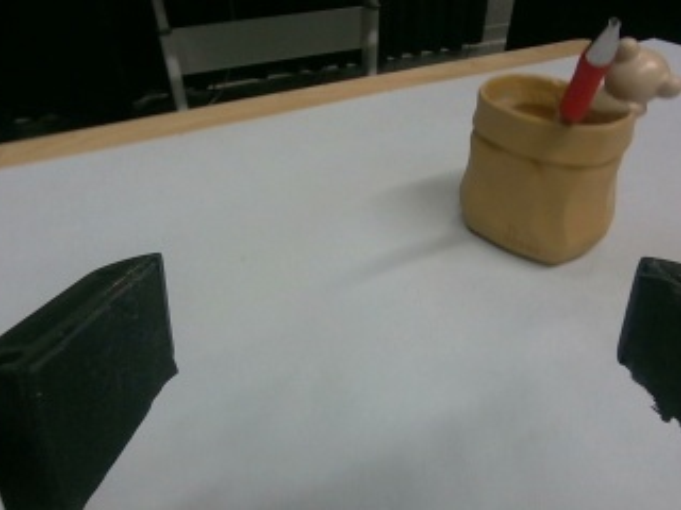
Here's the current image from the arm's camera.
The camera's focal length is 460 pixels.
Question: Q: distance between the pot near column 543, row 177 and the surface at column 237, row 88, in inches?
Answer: Around 79 in.

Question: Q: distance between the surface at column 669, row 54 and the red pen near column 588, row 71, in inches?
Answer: Around 19 in.

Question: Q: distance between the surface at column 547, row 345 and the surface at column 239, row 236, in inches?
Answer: Around 7 in.

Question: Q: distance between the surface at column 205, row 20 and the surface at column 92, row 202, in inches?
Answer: Around 64 in.

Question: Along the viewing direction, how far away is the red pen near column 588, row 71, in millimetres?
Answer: Around 187 mm.

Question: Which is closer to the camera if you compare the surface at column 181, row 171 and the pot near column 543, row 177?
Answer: The pot near column 543, row 177.

